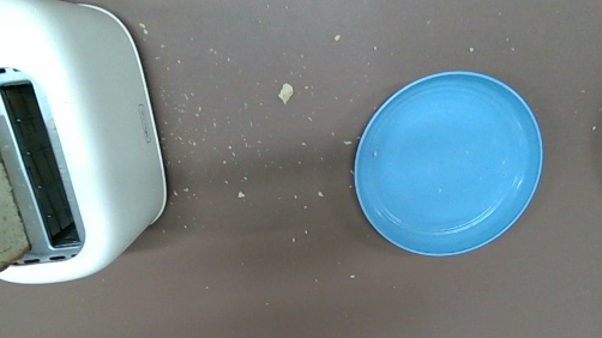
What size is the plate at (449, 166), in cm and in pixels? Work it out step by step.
Physical size ~ 19.6 cm
Opposite edges: (355, 163), (541, 163)
Size in pixels = 541 - 355 = 186 px
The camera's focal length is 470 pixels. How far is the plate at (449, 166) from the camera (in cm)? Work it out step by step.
Depth = focal length * physical size / size in pixels = 470 * 19.6 / 186 = 49.5 cm
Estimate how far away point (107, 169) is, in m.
0.36
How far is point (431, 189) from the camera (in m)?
0.52
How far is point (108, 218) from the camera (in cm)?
37.0
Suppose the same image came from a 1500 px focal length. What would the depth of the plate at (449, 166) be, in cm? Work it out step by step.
Depth = focal length * physical size / size in pixels = 1500 * 19.6 / 186 = 158.1 cm
